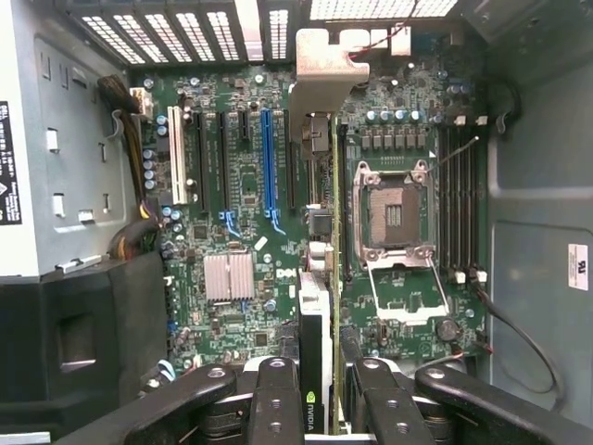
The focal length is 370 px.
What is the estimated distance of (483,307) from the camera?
356mm

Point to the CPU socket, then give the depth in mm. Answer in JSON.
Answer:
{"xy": [394, 216], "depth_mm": 345}

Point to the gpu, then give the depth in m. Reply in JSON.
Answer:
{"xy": [315, 343], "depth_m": 0.125}

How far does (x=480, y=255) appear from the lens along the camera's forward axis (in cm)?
35.0

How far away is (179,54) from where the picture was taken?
299 mm

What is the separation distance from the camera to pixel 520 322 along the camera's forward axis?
1.011ft

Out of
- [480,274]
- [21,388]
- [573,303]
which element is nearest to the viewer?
[21,388]

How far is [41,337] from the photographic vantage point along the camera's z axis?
19.6 cm

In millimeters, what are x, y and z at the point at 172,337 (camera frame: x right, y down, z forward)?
(-117, 105, 345)

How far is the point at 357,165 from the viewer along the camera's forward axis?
34.1cm

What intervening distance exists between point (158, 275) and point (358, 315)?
18.7 centimetres

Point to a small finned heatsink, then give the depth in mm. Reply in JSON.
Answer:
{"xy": [228, 275], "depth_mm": 341}

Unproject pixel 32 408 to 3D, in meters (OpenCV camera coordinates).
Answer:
(-0.147, 0.102, 0.202)

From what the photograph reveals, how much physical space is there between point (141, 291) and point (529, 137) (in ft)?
1.074

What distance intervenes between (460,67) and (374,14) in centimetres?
10.4

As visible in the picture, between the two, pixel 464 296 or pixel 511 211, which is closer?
pixel 511 211

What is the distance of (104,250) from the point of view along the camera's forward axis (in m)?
0.270

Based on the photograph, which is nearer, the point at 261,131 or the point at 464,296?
the point at 261,131

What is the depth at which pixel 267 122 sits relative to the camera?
0.330 m

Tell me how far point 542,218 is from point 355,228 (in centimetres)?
15.0

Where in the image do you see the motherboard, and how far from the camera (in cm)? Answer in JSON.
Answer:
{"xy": [246, 199], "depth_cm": 33.8}
